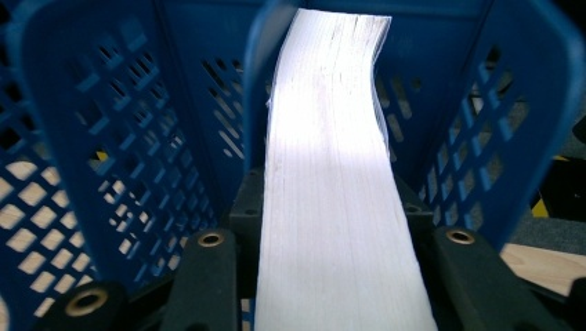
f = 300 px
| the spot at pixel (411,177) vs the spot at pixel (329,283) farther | the spot at pixel (411,177) |
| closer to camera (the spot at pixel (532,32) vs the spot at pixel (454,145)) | the spot at pixel (532,32) |
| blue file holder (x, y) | (125,138) |
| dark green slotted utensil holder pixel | no dark green slotted utensil holder in this image |
